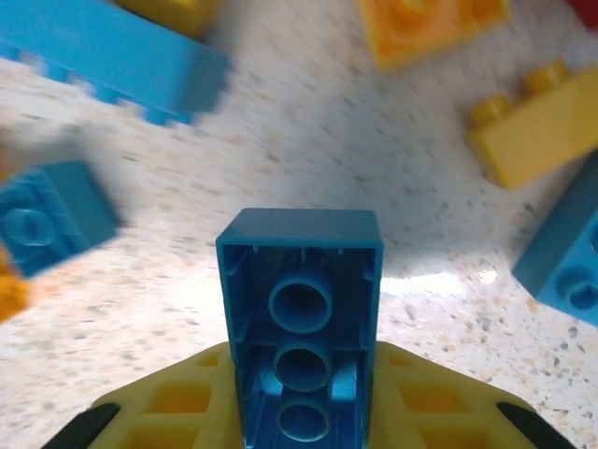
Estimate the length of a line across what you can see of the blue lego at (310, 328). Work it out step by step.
Actual span ≈ 3.1 cm
Edge pixels: (228, 328), (376, 328)
Span in the image = 376 - 228 = 148 px
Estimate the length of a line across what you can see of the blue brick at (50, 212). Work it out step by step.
Actual span ≈ 3.1 cm
Edge pixels: (30, 171), (72, 256)
Span in the image = √((72 - 30)² + (256 - 171)²) = 95 px
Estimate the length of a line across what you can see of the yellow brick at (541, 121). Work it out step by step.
Actual span ≈ 2.1 cm
Edge pixels: (528, 96), (563, 165)
Span in the image = √((563 - 528)² + (165 - 96)²) = 77 px
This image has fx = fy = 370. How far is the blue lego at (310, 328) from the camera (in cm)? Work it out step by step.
Depth = focal length × actual span / span in the image = 370 × 3.1 / 148 = 7.8 cm
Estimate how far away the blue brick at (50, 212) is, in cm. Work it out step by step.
Depth = focal length × actual span / span in the image = 370 × 3.1 / 95 = 12.1 cm
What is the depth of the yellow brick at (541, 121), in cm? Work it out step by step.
Depth = focal length × actual span / span in the image = 370 × 2.1 / 77 = 10.1 cm
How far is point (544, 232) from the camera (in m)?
0.12
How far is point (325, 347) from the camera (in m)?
0.08
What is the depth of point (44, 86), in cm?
13.2
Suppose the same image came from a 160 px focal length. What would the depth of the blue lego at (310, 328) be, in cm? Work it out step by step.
Depth = focal length × actual span / span in the image = 160 × 3.1 / 148 = 3.4 cm
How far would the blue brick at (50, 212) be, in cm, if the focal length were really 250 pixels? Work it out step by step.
Depth = focal length × actual span / span in the image = 250 × 3.1 / 95 = 8.2 cm
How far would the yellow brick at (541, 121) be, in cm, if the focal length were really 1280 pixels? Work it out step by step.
Depth = focal length × actual span / span in the image = 1280 × 2.1 / 77 = 34.9 cm
